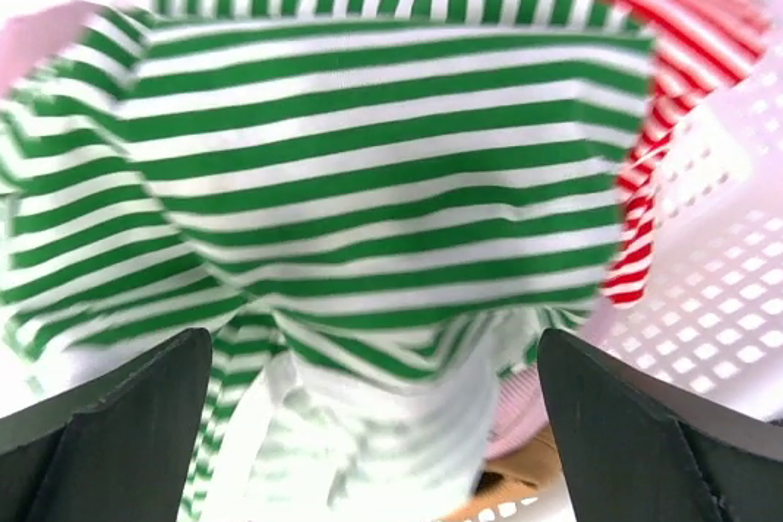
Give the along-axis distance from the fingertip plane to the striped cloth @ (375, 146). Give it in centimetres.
about 3.2 cm

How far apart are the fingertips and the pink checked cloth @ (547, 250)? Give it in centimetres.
not visible

